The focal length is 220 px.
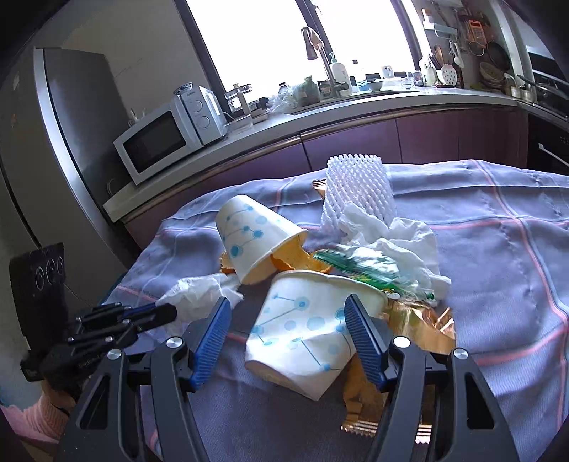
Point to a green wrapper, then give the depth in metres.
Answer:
(359, 270), 0.152 metres

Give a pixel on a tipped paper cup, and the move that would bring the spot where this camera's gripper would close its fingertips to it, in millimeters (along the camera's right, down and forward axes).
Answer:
[302, 334], offset (9, 16, -8)

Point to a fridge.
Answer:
(53,142)

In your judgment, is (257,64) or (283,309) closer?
(283,309)

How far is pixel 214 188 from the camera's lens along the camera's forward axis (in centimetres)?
64.5

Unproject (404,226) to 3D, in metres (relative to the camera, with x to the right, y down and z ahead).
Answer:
(0.104, -0.017, 0.172)

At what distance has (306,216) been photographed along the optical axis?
0.29 m

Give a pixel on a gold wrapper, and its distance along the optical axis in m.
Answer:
[420, 320], 0.109 m

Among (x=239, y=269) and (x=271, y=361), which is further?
(x=239, y=269)

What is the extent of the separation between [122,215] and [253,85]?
3.081ft

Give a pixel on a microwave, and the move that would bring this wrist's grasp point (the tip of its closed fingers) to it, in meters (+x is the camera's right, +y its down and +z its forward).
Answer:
(160,142), offset (-0.501, -0.448, 0.561)

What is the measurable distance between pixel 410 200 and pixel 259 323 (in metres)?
0.23

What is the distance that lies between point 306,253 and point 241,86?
1.02m

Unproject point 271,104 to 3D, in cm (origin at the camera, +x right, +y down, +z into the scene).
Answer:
(-7.8, -74.3, 96.7)

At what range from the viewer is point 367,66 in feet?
2.74

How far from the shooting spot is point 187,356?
0.07 meters

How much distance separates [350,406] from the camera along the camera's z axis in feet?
0.32

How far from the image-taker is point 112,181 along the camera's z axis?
0.67 metres

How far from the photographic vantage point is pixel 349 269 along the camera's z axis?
6.24 inches

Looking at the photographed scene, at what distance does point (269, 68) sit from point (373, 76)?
59.0 centimetres

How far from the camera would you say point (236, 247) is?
0.20m

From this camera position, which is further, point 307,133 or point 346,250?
point 307,133
